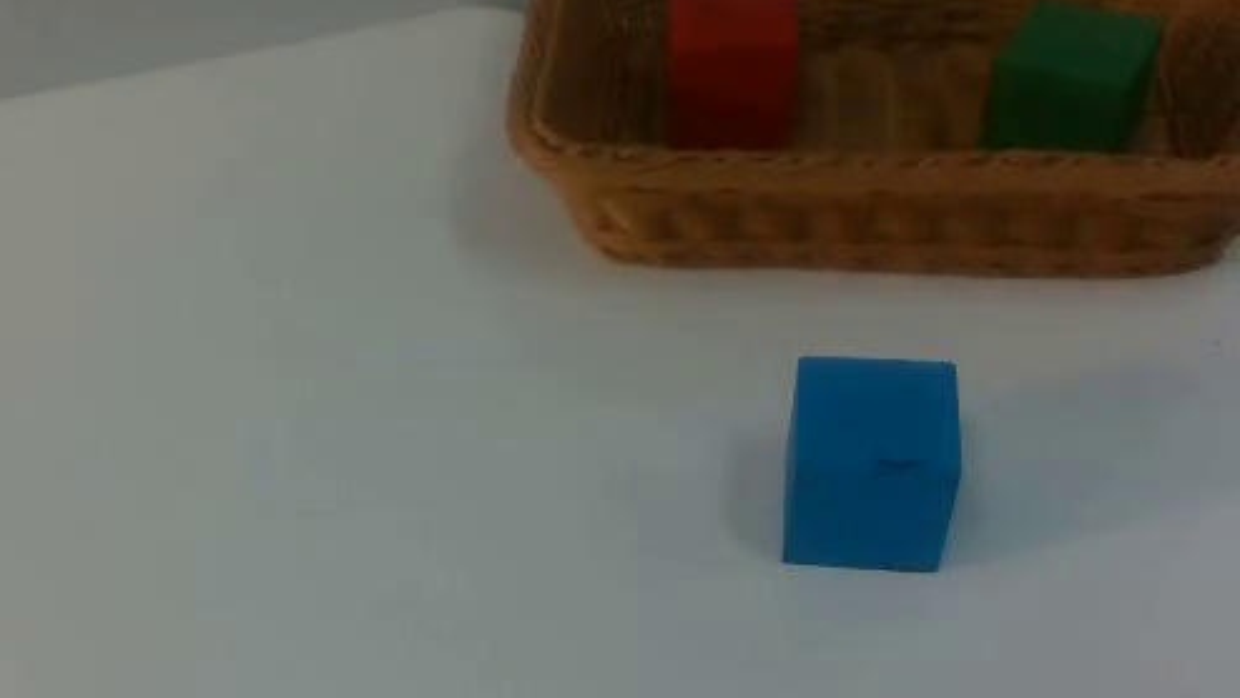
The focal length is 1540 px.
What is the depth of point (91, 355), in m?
0.598
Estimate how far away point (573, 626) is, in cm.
49.4
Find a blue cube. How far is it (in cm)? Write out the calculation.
Pixel: (872, 463)
Opposite edges: (868, 567), (877, 359)
Size in the image = √((877 − 868)² + (567 − 359)²) = 208 px
Physical size ≈ 6.6 cm
Depth = focal length × physical size ÷ size in the image = 1540 × 6.6 ÷ 208 = 48.9 cm
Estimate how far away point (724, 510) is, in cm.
52.2
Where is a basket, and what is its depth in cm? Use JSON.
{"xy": [839, 207], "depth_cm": 55.3}
